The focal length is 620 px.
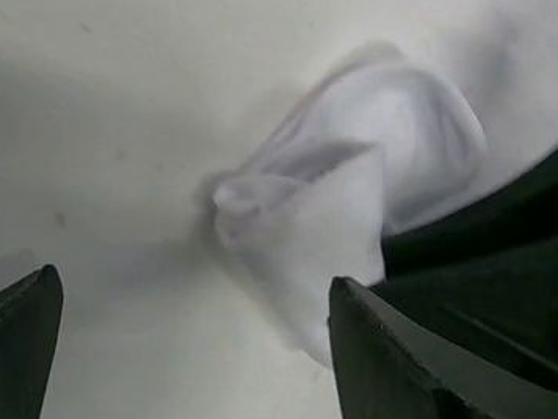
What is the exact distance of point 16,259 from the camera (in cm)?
15.7

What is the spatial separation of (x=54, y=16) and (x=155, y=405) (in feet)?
0.432

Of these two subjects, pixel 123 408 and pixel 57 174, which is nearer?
pixel 57 174

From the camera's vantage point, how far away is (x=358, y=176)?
19.9 centimetres

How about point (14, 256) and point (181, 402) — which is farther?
point (181, 402)

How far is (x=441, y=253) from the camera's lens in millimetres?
219

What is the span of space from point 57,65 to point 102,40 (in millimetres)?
14

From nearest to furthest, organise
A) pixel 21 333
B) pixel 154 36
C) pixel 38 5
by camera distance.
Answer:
pixel 21 333
pixel 38 5
pixel 154 36

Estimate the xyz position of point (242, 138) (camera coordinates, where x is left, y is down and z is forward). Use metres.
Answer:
(0.012, -0.023, 0.201)

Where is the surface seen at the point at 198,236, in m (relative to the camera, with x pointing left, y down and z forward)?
(0.027, 0.009, 0.200)

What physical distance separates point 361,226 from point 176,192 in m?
0.060

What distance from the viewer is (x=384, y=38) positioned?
0.238 m

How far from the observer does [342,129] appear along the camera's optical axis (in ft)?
0.768

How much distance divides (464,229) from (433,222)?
12 mm

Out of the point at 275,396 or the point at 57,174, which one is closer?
the point at 57,174

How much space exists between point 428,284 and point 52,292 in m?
0.123

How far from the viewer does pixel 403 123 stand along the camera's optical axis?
0.260m

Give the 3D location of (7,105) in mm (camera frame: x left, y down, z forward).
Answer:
(67, -25, 145)

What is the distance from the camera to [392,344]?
10.3cm

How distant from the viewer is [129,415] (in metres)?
0.201

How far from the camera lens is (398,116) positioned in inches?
10.14

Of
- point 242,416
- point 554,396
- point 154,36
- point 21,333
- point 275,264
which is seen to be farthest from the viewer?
point 242,416

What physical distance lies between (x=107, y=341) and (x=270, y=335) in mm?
74
